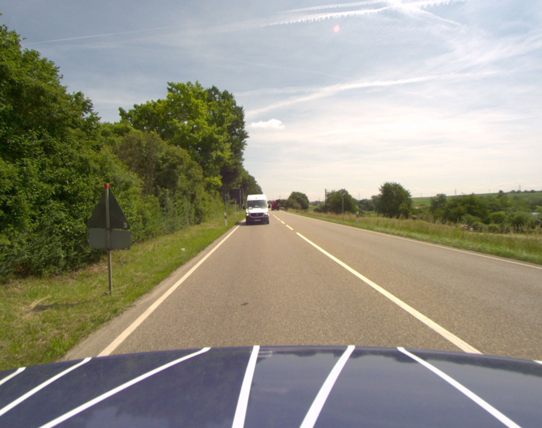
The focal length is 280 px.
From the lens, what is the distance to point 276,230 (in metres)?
17.7

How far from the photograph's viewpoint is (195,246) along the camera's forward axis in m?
11.4

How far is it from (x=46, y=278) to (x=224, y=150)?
28.0m

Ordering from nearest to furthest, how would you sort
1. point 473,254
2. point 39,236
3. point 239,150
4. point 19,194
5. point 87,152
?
point 19,194, point 39,236, point 87,152, point 473,254, point 239,150

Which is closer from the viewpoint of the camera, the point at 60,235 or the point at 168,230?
the point at 60,235

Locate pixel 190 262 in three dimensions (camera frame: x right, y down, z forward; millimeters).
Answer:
(-2507, 1474, 8456)

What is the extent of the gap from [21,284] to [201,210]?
56.6 feet

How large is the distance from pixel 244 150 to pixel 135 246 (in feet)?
131

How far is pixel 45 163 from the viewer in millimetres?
6890

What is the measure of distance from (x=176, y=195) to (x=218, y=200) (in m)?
18.7

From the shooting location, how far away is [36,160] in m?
6.68

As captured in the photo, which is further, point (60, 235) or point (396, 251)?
point (396, 251)

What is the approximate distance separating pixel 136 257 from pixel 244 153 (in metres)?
44.1

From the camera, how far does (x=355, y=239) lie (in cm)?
1309

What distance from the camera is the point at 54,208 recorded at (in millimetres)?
7261

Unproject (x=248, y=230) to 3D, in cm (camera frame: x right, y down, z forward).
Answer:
(-167, 109, 1938)

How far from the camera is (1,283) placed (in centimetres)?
560

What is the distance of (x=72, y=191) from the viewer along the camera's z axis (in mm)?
7590

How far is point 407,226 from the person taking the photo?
18.1m

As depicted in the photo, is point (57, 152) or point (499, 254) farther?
point (499, 254)

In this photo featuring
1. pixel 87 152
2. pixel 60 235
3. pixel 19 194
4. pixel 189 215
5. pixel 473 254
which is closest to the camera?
pixel 19 194

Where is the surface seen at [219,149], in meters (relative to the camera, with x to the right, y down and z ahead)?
(-6.38, -7.77, 33.41)

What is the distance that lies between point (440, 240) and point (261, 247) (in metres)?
7.37
